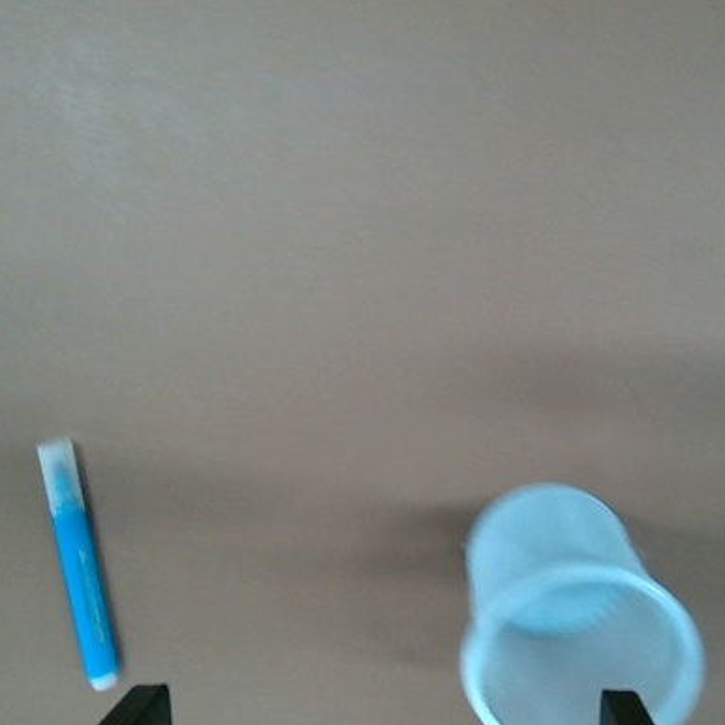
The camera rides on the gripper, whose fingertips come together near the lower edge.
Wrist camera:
1. For alignment with the blue cup at (573,622), would you move the gripper left or right? Reply in plain English.
To reach the blue cup at (573,622), the hand has to go right.
2. For alignment with the blue marker at (59,468), would you move the gripper left or right? Reply in plain English.
To reach the blue marker at (59,468), the hand has to go left.
3. how much up/down does the arm need to go, in the end effector's frame, to face the blue marker at (59,468) straight on
(Unit: centimetres) Reply in plain English.
The up/down move of the end effector in its own frame that lines it up with the blue marker at (59,468) is 2.4 centimeters up.
